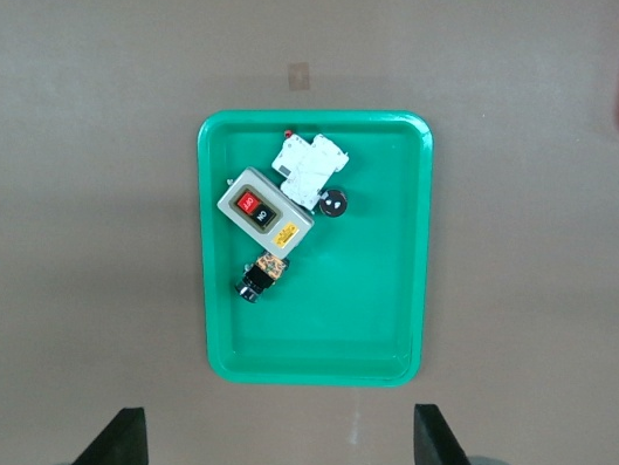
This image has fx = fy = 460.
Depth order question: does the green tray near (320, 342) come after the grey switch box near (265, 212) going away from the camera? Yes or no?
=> yes
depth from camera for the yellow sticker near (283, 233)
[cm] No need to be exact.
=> 50cm, roughly.
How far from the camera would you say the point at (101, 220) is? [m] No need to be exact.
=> Roughly 0.57m.
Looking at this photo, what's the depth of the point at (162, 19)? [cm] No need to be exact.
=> Its depth is about 52cm.
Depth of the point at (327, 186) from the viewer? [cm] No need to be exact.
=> Depth: 54cm.
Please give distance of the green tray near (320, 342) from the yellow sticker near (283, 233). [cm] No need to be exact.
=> About 17cm.
